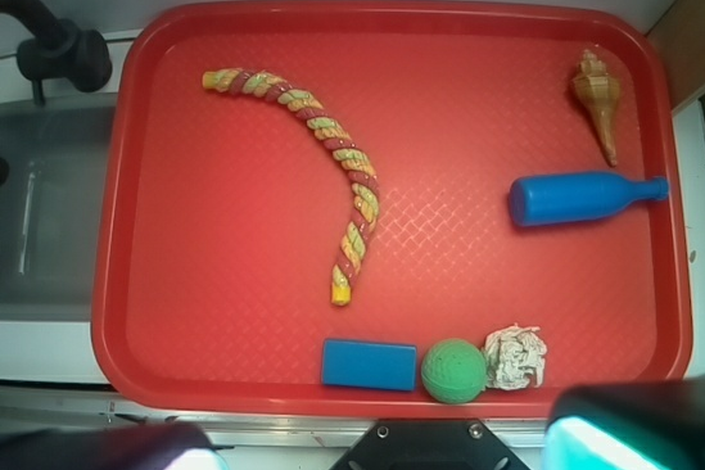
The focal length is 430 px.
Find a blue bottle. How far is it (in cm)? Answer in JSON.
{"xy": [572, 200], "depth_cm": 28.3}
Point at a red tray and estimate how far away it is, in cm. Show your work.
Location: (387, 17)
Endpoints: (102, 207), (681, 211)
Size in pixels = sqrt((681 - 102)**2 + (211 - 207)**2) = 579 px
Physical size ~ 41.0 cm
Depth = focal length * physical size / size in pixels = 430 * 41.0 / 579 = 30.4 cm
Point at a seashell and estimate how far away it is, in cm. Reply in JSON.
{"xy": [600, 99], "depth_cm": 29.8}
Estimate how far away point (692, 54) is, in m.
0.278
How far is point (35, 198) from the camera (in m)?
0.298
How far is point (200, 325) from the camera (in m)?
0.291
